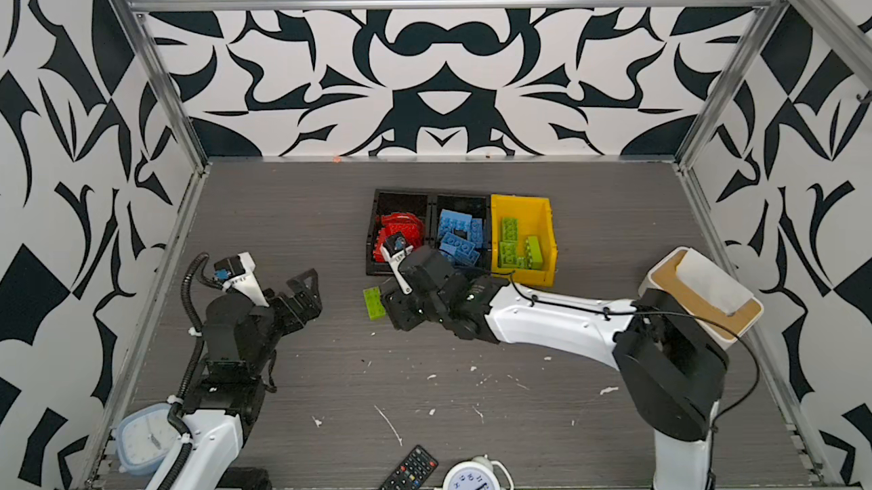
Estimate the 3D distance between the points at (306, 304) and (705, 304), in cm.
71.8
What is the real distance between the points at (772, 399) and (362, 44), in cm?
100.3
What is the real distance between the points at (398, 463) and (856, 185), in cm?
84.2
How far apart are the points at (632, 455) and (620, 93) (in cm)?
75.1
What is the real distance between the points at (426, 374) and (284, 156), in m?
0.669
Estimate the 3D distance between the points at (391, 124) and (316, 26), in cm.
28.2
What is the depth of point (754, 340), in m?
0.999
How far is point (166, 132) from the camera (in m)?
1.157
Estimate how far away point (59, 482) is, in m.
0.806
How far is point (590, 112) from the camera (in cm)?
120.4
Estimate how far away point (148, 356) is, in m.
0.955
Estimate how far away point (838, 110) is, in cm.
83.7
